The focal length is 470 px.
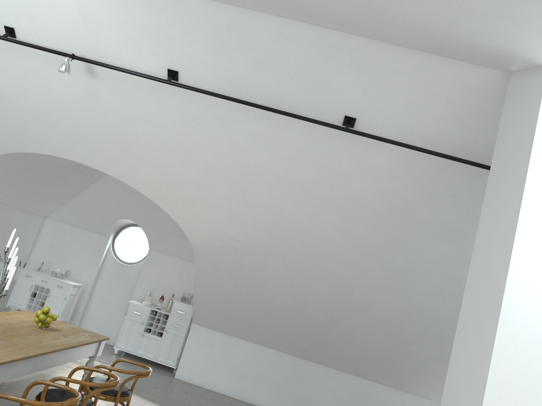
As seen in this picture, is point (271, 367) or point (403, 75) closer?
point (403, 75)

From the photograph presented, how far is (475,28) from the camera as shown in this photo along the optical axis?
2762mm

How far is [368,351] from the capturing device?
7089 millimetres

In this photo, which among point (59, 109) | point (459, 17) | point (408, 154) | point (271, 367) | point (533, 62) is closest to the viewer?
point (459, 17)

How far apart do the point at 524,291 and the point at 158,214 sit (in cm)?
654

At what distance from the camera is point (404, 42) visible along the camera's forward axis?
385cm

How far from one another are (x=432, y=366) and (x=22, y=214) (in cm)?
733

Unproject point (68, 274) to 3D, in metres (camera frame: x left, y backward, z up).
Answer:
(20.52, -47.43, -8.67)

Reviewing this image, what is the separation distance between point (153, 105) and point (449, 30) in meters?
3.32

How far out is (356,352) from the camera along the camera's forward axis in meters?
7.19

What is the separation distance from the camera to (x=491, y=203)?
356 centimetres

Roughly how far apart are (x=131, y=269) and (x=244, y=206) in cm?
416

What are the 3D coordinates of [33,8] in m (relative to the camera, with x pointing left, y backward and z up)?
(2.46, -4.85, 1.86)

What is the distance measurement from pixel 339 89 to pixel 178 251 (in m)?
5.34

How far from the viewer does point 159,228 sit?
8.58 meters

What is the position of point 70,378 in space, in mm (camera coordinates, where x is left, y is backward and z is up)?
(1585, -3702, -1500)

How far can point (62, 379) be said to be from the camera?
3.69m

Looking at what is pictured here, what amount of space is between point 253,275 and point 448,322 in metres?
2.69

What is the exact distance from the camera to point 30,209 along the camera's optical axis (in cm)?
851

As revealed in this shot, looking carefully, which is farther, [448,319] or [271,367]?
[271,367]

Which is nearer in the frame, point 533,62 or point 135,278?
point 533,62

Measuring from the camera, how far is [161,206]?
246 inches

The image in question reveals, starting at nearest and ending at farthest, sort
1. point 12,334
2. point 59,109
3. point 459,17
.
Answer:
point 459,17
point 12,334
point 59,109
